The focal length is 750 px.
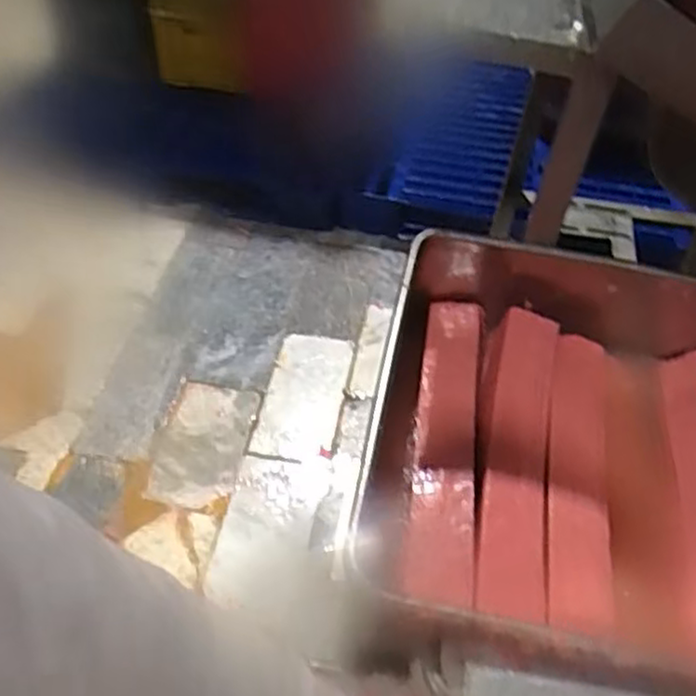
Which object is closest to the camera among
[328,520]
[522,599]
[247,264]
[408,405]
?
[522,599]

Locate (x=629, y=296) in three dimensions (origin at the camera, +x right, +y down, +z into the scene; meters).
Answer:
(0.492, -0.090, 1.303)

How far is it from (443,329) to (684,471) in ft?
1.502

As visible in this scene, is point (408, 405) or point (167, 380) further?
point (167, 380)

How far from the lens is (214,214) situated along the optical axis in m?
2.509

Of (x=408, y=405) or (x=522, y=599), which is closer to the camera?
(x=522, y=599)

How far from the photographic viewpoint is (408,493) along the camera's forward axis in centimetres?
111.8

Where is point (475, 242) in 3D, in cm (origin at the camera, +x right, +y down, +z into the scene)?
(22.5, -18.7, 132.2)

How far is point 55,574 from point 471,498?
0.869m

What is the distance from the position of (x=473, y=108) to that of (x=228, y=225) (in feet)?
2.820

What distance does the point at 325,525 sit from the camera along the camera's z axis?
1.673m

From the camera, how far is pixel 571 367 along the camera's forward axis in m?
1.243

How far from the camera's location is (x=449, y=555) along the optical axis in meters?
1.018

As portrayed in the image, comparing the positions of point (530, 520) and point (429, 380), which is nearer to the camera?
point (530, 520)

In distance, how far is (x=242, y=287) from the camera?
2.230 m

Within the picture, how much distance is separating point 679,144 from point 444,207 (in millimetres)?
1214

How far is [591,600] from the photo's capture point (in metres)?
0.993

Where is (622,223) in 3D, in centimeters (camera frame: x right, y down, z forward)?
(69.5, -31.5, 189.0)

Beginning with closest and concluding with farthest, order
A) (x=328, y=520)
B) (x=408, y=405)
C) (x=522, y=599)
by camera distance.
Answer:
(x=522, y=599) → (x=408, y=405) → (x=328, y=520)

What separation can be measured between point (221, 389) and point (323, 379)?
0.850 ft

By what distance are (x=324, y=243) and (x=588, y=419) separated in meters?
1.410

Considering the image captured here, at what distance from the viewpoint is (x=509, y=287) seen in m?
1.356

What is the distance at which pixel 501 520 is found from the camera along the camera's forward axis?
1048mm
